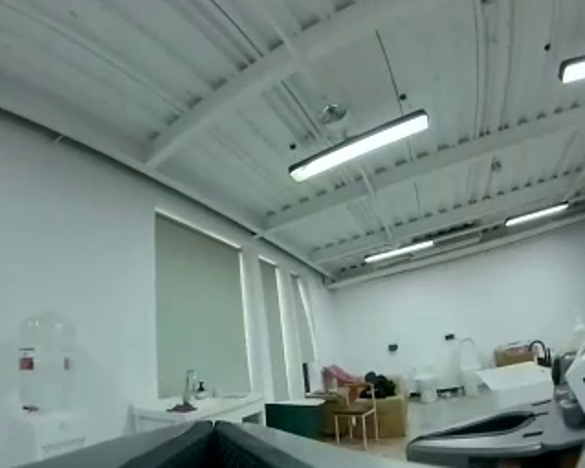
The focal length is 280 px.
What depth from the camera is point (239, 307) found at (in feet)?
10.422

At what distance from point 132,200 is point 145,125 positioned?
63.7cm

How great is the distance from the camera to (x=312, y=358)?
4.352 m

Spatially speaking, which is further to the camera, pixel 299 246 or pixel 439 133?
pixel 299 246

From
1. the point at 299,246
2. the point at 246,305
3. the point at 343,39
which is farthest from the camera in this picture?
the point at 299,246

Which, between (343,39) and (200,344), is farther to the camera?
(200,344)

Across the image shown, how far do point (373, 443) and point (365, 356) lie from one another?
2.479 m

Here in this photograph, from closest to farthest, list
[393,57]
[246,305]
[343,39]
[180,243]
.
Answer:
[343,39], [393,57], [180,243], [246,305]

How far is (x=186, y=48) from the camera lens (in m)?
1.571

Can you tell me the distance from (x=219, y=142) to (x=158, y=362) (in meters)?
1.958

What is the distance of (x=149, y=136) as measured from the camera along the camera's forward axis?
6.890 ft

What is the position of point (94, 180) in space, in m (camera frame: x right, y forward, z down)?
(-1.480, 1.784, -0.474)

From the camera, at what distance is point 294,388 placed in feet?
11.976

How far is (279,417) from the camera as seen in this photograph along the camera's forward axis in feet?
7.180

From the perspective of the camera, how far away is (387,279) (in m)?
5.402

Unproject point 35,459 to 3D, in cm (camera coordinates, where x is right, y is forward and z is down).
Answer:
(-96.2, 54.6, 88.4)

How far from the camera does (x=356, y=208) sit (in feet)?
12.875

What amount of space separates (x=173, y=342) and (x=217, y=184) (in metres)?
1.710

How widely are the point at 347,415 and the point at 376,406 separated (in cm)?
43.8

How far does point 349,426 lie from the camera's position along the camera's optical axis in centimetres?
284.9

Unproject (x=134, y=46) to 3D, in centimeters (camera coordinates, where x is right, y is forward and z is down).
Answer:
(-88.9, 143.2, -123.2)

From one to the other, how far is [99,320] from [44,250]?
58.7cm

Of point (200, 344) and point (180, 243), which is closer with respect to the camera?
point (200, 344)
